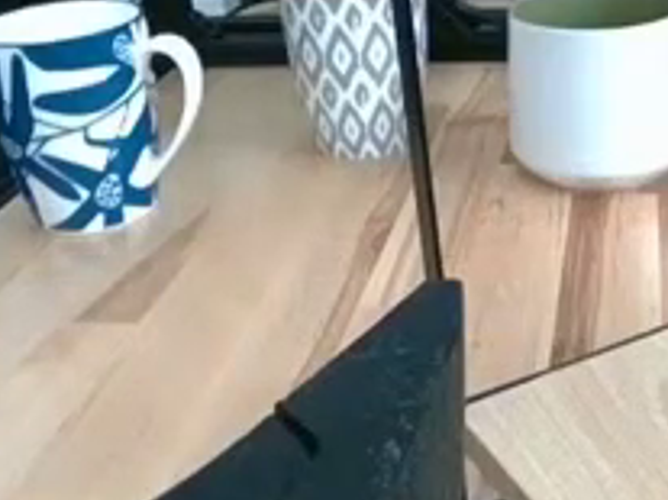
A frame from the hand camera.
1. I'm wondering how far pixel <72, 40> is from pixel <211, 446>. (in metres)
0.217 m or so.
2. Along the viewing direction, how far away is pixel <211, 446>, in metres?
0.397 m, roughly.
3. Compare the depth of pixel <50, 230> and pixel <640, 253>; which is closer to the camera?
It looks like pixel <640, 253> is nearer.
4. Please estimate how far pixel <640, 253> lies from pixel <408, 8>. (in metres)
approx 0.254 m
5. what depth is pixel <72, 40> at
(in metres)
Its depth is about 0.506 m.
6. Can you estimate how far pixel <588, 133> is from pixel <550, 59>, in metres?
Best guess: 0.044 m.
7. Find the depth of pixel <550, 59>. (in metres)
I'd say 0.507 m.
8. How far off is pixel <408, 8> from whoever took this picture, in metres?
That's 0.265 m.
